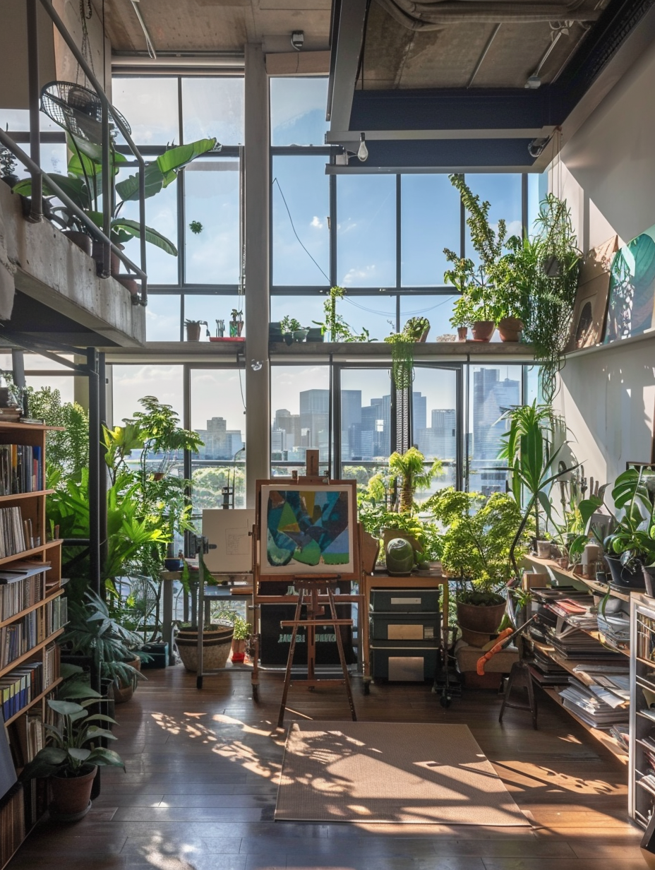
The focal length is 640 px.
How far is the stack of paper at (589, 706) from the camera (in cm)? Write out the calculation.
Endpoints: (565, 688), (627, 722)
Real span ≈ 38.7 cm
Span in pixels = sqrt((627 - 565)^2 + (722 - 688)^2) = 71 px
Depth = focal length * real span / span in pixels = 640 * 38.7 / 71 = 348.8 cm
